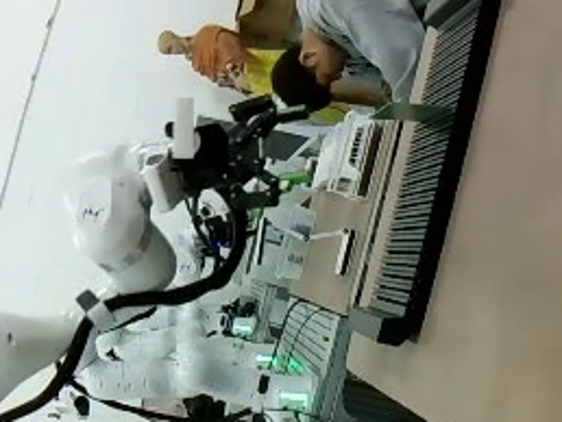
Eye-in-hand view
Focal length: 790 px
nearer item, point <149, 94> vs point <340, 51> - Point <340, 51>.
nearer item, point <338, 9> vs point <197, 66> - Point <338, 9>.
nearer item, point <506, 185> vs point <504, 375> - Point <504, 375>.
estimated depth of point <404, 299> - 0.91 metres.
3D distance between point <504, 375> and point <197, 66> - 4.67 metres.
